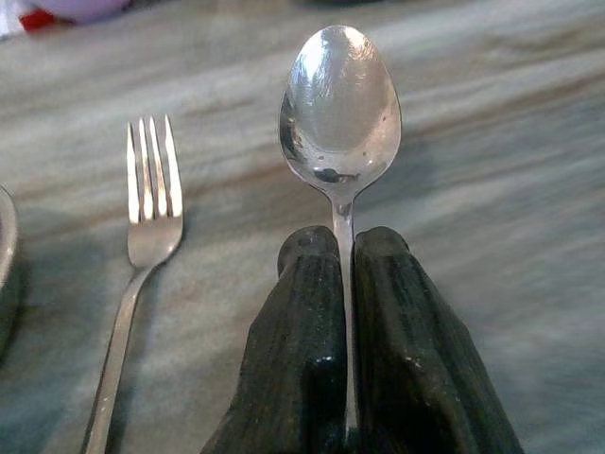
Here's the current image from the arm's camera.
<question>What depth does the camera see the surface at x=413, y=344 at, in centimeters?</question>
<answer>Around 6.1 centimeters.</answer>
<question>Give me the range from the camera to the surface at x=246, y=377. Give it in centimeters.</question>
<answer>Around 6.0 centimeters.</answer>
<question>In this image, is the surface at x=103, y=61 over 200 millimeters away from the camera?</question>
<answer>Yes.</answer>
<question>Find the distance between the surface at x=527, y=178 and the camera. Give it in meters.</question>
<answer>Around 0.143 meters.</answer>
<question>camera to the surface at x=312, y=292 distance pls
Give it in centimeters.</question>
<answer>Around 7.1 centimeters.</answer>
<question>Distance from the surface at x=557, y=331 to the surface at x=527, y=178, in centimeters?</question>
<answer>Around 6.4 centimeters.</answer>
